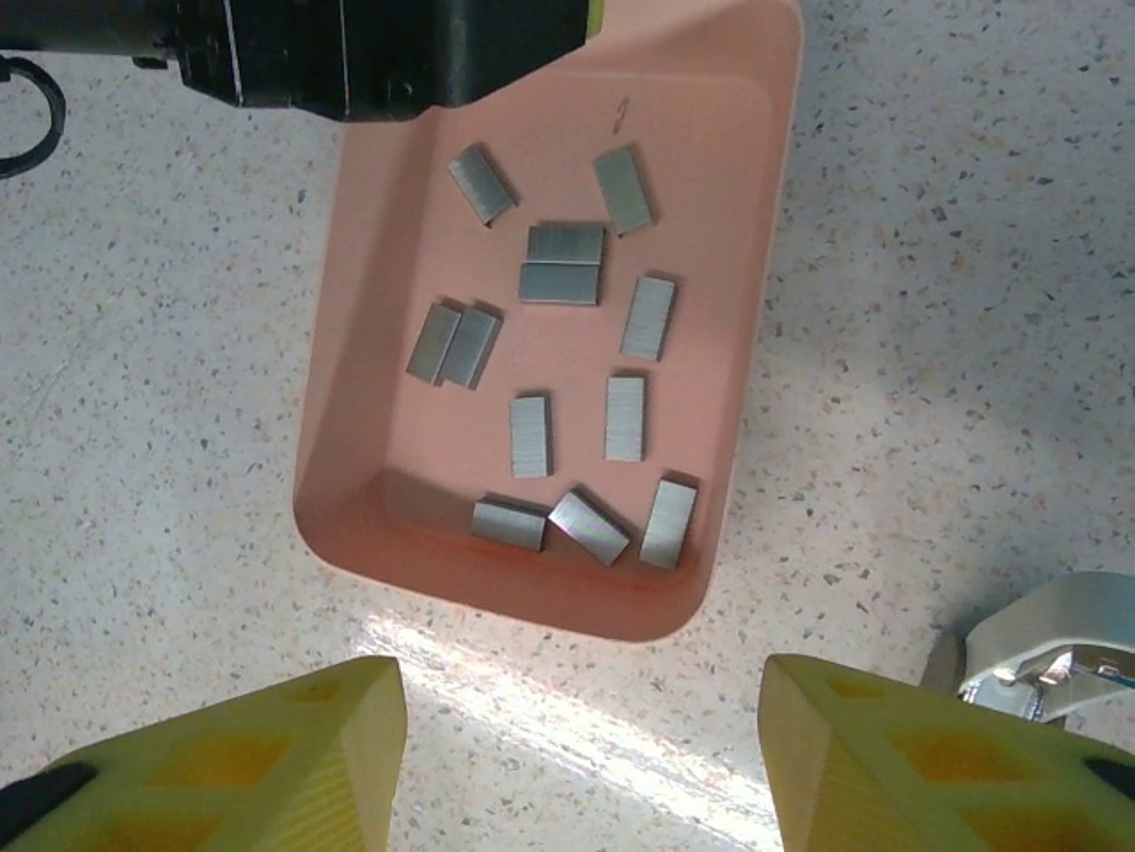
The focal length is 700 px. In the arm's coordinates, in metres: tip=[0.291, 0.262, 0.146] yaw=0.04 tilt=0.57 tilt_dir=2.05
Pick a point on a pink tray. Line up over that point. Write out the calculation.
Pink tray: pixel (687, 80)
Spot straight below the gripper: (689, 561)
Offset right in the image ≈ 0.003 m
Offset up in the image ≈ 0.154 m
Image right, in the arm's axes = (cos(yaw), sin(yaw)) = (cos(0.04), sin(0.04)) = (0.999, 0.040)
Image up, in the arm's axes = (-sin(yaw), cos(yaw)) = (-0.040, 0.999)
Move = offset right × image right + offset up × image up = 0.003 × (0.999, 0.040) + 0.154 × (-0.040, 0.999) = (-0.003, 0.154) m
New position = tip + move = (0.291, 0.262) + (-0.003, 0.154) = (0.288, 0.416) m
Length of the move = √((-0.003)² + 0.154²) = 0.154 m
Lined up before moving (within 0.02 m)? 0.154 ≥ 0.02, so no
